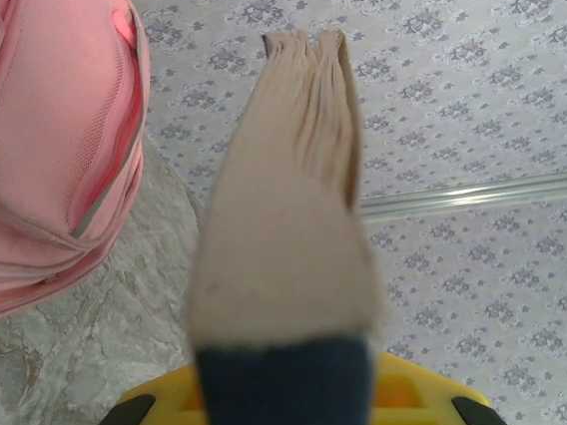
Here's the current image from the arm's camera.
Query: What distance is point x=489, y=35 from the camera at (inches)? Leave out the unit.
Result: 19.8
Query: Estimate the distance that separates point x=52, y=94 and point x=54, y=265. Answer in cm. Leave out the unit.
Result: 13.2
